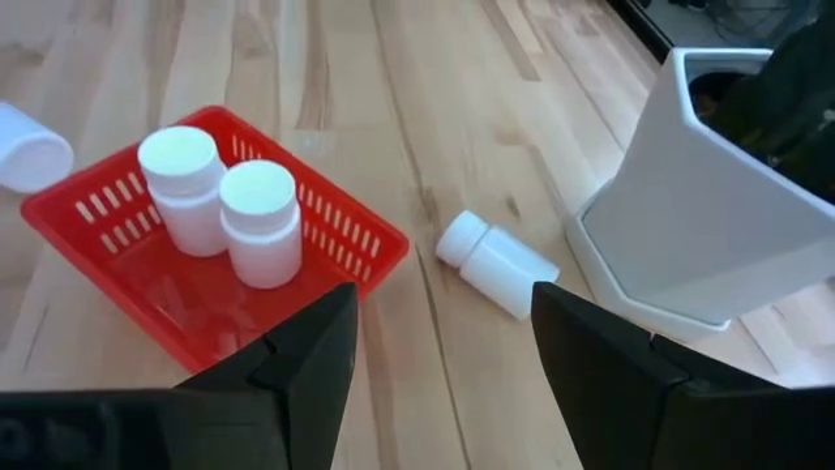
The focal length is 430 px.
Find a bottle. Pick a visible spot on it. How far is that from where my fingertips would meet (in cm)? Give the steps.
Where the fingertips would meet: at (456, 305), depth ≈ 10.9 cm
Bottle: at (184, 169), depth ≈ 20.4 cm
Forward = object depth - fingertip depth = 20.4 - 10.9 = 9.5 cm
Right of the fingertips ≈ -12.2 cm
Down from the fingertips ≈ -4.9 cm
Distance = √(forward² + right² + down²) = √(9.5² + (-12.2)² + (-4.9)²) = 16.2 cm
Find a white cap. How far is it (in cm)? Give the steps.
Pixel: (258, 203)
Edge pixels: (253, 160), (262, 233)
Span in the image = √((262 - 253)² + (233 - 160)²) = 74 px
Real span ≈ 3.8 cm
Distance = focal length × real span / span in the image = 430 × 3.8 / 74 = 22.1 cm
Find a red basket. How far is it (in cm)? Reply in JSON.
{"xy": [180, 293], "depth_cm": 24.0}
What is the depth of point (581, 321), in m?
0.082
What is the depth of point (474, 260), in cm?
25.7
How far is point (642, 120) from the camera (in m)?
0.252
